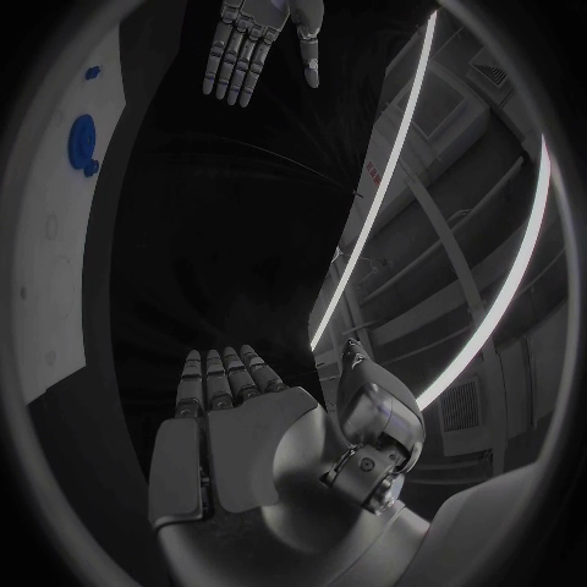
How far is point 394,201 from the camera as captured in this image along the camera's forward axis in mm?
1866

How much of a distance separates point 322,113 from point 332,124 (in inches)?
3.61

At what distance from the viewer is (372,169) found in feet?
7.540

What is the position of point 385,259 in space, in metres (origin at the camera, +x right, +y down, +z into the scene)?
(1.586, -0.433, 2.413)

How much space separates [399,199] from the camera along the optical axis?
1.847 metres

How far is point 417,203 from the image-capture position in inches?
71.89

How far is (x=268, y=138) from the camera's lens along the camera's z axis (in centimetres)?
53.5

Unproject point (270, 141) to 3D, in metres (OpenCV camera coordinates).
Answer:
(-0.072, -0.480, 0.545)

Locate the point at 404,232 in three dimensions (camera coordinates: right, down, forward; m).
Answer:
(1.773, -0.740, 2.116)

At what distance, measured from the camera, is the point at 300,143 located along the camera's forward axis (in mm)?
628

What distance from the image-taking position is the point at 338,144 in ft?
2.504

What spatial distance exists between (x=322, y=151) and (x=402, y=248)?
7.146ft

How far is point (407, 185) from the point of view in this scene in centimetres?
160.7

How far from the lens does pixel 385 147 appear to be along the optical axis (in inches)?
77.08

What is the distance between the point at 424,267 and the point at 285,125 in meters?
2.516
